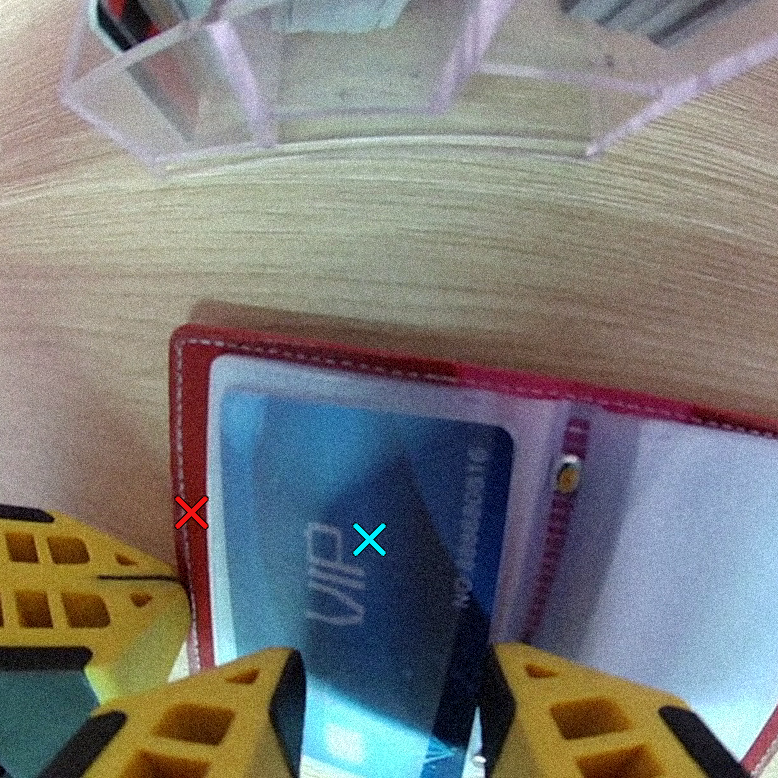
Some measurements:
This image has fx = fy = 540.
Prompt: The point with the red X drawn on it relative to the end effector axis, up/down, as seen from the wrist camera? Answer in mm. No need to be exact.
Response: Up: 14 mm.

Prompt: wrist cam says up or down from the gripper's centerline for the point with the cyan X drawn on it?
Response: Up.

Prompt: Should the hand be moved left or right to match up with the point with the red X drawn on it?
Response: Left.

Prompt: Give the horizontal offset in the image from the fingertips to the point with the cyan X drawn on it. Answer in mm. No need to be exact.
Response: Left: 5 mm.

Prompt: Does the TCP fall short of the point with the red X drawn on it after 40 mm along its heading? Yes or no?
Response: No.

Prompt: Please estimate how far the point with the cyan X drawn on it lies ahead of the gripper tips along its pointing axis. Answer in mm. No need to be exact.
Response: Roughly 11 mm.

